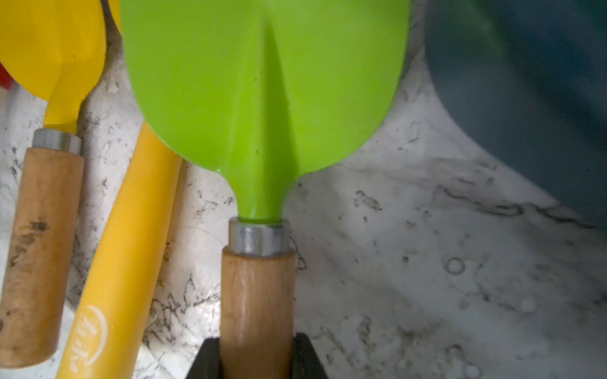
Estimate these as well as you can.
- How much farther into the scene does the spot at (133, 191) lie than the spot at (242, 364)?
- roughly 2.6 cm
- How much farther into the scene does the spot at (200, 240) lie than the spot at (244, 220)?
- roughly 3.7 cm
- How much farther into the scene does the spot at (432, 97) lie than the spot at (286, 107)?
- roughly 2.5 cm
- For the log: distance between the spot at (133, 191) and the spot at (200, 240)?
- roughly 3.2 cm
- Say the depth of the spot at (526, 358).
- roughly 10.0 cm
